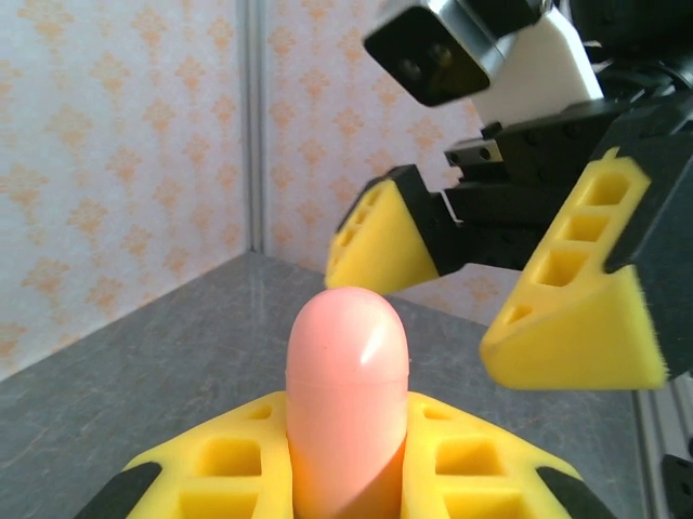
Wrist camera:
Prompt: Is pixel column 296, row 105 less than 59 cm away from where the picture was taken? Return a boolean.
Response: False

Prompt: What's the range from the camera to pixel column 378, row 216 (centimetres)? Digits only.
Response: 19.9

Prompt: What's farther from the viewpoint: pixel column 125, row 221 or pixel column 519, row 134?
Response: pixel column 125, row 221

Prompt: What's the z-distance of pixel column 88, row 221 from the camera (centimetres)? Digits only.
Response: 60.2

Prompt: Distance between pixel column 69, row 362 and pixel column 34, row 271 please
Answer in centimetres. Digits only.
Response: 12.8

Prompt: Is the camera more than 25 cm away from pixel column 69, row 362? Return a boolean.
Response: True

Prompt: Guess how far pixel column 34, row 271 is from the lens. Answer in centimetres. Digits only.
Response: 55.4

